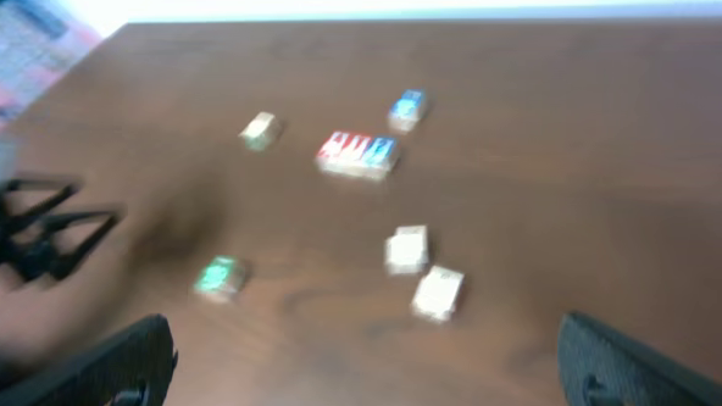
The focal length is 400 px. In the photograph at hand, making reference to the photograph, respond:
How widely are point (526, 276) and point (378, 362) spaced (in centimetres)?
16.7

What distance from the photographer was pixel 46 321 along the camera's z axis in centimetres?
49.1

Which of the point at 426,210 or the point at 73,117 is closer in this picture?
the point at 426,210

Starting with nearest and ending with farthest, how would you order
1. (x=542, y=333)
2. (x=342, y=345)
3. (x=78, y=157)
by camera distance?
(x=542, y=333)
(x=342, y=345)
(x=78, y=157)

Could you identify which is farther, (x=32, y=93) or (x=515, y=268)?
(x=32, y=93)

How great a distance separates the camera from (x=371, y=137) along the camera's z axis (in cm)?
51.4

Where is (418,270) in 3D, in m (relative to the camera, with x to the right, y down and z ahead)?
(0.060, 0.070, 0.413)

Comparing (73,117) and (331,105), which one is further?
(73,117)

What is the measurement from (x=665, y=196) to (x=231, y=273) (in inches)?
18.47

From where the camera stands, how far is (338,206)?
495 mm

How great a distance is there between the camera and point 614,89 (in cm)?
51.1

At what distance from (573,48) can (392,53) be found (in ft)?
0.910

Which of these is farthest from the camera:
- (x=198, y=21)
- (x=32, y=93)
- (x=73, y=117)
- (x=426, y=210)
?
(x=32, y=93)

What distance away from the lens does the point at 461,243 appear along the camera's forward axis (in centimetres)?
42.9

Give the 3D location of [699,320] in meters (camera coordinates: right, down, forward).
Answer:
(0.288, 0.100, 0.336)

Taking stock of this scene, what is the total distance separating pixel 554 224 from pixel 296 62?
1.707 feet

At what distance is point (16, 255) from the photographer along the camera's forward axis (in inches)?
13.49

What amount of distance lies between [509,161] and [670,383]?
17.39 inches

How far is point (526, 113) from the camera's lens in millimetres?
520

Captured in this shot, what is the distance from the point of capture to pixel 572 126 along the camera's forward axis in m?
0.491

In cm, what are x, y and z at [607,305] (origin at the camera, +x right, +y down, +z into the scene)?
(22.4, 9.3, 35.9)

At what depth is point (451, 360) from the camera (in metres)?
0.360

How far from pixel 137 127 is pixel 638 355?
800 millimetres
